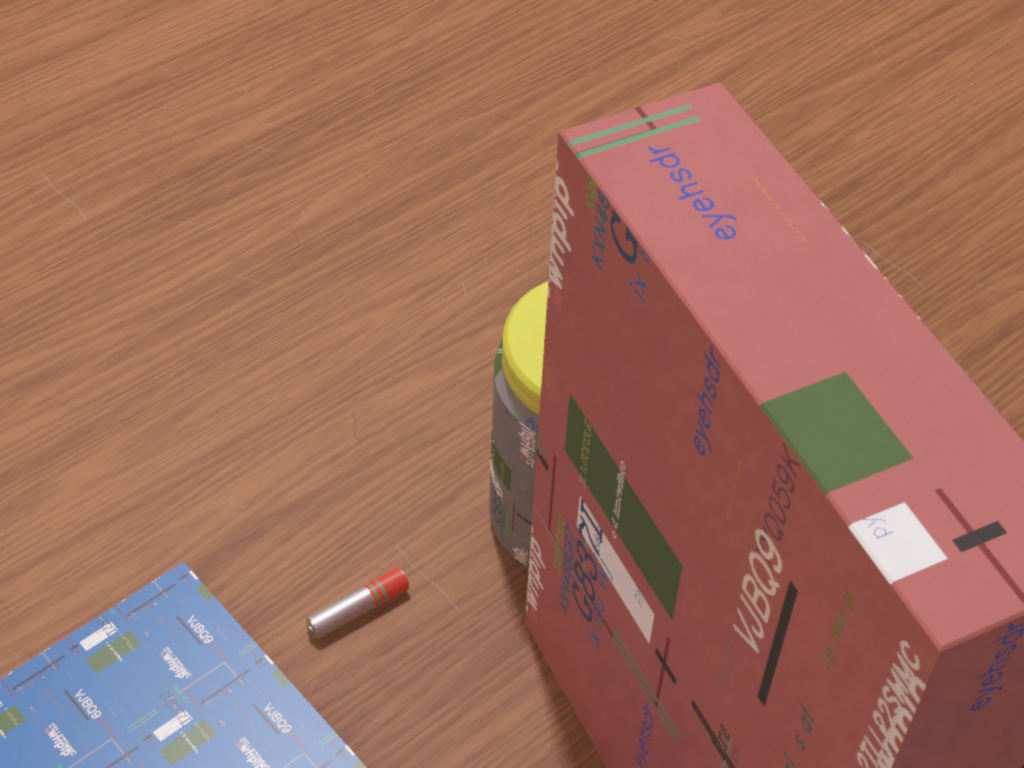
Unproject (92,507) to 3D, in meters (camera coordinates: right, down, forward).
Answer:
(-0.181, 0.053, 0.740)

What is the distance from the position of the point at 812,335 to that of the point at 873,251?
1.369ft

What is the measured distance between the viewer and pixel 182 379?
0.788 m

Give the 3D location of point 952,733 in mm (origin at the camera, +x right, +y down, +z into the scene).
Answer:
(112, 89, 438)

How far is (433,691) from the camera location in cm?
68.8

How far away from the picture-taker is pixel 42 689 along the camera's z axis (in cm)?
67.2

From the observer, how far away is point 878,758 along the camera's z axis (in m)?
0.441

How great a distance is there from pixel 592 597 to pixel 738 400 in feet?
0.604

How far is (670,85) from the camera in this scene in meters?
0.931

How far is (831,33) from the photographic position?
96.4 centimetres

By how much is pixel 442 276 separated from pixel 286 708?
0.817 ft

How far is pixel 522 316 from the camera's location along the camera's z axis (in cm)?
66.2

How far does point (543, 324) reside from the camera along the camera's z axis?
660 mm

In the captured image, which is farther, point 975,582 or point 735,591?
point 735,591

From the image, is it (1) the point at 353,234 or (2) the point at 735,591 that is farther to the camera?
(1) the point at 353,234

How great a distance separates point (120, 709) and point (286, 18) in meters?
0.441

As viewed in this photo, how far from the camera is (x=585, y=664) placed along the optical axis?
649 millimetres

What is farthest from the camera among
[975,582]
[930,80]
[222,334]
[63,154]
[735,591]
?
[930,80]

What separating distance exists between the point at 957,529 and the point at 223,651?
359mm

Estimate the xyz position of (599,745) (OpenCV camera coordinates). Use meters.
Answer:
(0.034, 0.140, 0.667)

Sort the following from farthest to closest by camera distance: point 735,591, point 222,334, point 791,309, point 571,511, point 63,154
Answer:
point 63,154 > point 222,334 > point 571,511 > point 735,591 > point 791,309

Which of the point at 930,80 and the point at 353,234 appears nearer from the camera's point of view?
the point at 353,234

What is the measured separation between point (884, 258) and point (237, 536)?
1.144 ft
